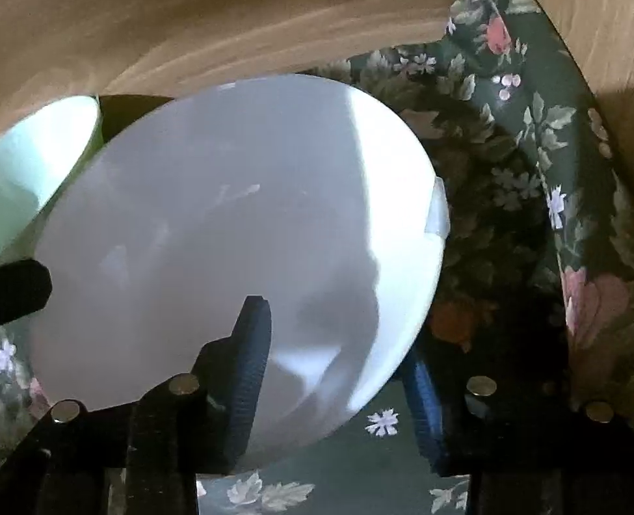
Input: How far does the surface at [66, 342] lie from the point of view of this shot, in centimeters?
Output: Along the camera's viewing axis, the surface at [66, 342] is 12.3 centimetres out.
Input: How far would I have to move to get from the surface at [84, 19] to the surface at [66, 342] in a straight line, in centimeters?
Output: The estimated distance from the surface at [66, 342] to the surface at [84, 19] is 18.3 centimetres.
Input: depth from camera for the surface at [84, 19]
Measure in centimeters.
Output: Relative to the camera, the surface at [84, 19] sits at a depth of 17.6 centimetres.
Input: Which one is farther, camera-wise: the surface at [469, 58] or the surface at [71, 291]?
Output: For the surface at [469, 58] versus the surface at [71, 291], the deeper object is the surface at [469, 58].
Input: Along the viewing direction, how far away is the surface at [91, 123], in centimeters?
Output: The scene depth at the surface at [91, 123] is 18.5 centimetres.
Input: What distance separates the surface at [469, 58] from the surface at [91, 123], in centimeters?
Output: In the real scene, the surface at [469, 58] and the surface at [91, 123] are separated by 21.1 centimetres, point to point.
